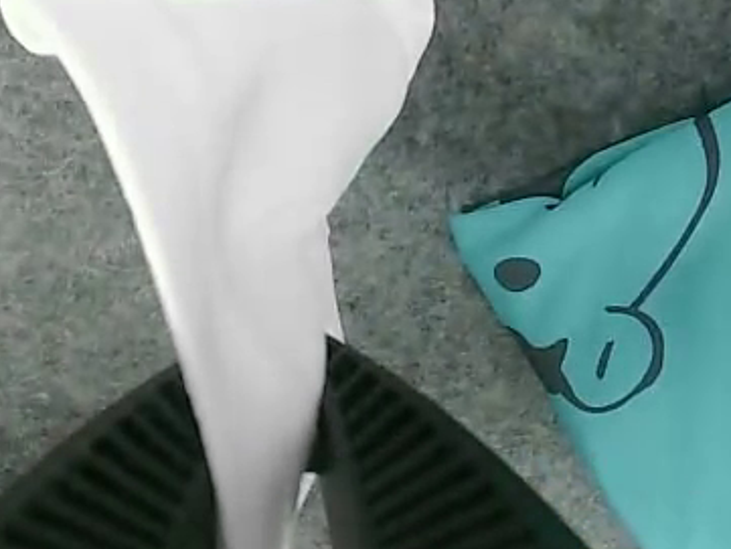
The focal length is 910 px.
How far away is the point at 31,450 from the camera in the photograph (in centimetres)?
25.6

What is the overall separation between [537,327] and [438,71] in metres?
0.066

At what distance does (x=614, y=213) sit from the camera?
0.207m

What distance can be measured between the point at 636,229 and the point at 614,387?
42mm

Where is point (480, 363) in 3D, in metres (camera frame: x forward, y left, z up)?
(0.246, -0.031, -0.024)

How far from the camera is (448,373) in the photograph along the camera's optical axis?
24.8 centimetres

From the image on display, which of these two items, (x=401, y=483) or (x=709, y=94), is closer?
(x=401, y=483)

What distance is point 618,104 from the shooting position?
21.2cm

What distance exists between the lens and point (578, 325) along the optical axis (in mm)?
222

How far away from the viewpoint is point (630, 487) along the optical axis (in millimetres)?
240

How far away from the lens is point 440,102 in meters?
0.212

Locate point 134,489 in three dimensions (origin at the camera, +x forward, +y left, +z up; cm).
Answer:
(9.9, 2.5, -2.3)

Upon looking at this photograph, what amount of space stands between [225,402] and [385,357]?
0.431ft

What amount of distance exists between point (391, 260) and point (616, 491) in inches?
3.28

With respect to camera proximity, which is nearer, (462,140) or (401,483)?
(401,483)

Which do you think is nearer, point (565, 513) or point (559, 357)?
point (559, 357)

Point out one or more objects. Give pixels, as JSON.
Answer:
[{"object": "white shirt", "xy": [233, 57]}]

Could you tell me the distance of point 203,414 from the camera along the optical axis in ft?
0.368
